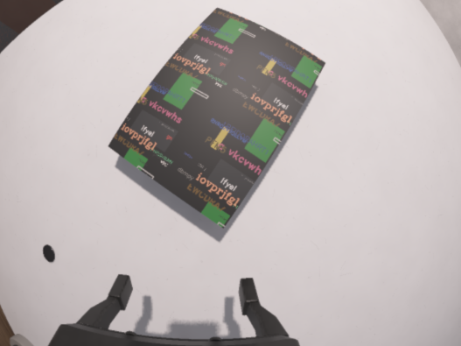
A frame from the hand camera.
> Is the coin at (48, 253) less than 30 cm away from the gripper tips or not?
yes
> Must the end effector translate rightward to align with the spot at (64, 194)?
no
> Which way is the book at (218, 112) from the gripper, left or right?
Hmm, right.
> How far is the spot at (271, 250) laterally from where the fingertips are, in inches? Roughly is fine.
3 in right, more or less.
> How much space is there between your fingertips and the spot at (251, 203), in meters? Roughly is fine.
approx 0.10 m
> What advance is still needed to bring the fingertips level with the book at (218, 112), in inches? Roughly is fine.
Approximately 3 in.
